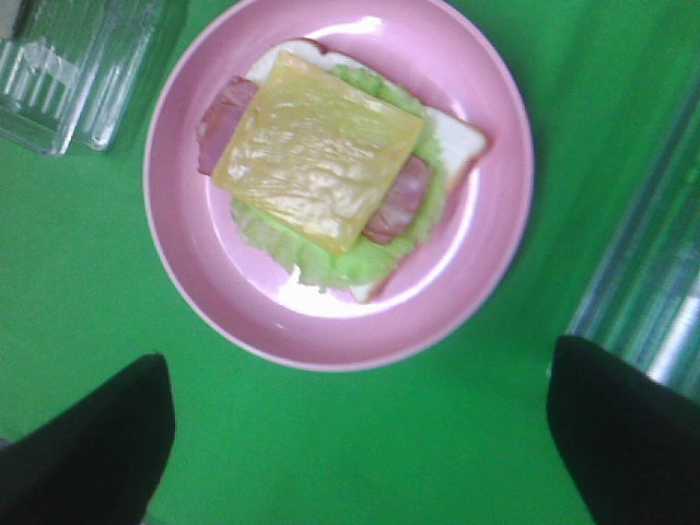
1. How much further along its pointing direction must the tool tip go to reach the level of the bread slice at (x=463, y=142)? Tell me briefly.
169 millimeters ahead.
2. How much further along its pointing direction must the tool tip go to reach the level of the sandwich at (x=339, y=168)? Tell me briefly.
176 millimeters ahead.
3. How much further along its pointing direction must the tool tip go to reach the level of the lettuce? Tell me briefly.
160 millimeters ahead.
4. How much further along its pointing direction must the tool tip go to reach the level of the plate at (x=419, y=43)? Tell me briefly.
207 millimeters ahead.
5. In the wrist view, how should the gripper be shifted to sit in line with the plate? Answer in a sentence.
Move 41 millimeters to the right and 67 millimeters up to align with the plate.
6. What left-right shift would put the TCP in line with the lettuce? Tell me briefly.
Just about 13 millimeters to the right.
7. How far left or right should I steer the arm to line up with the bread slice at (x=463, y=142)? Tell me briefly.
Best guess: 60 millimeters to the right.
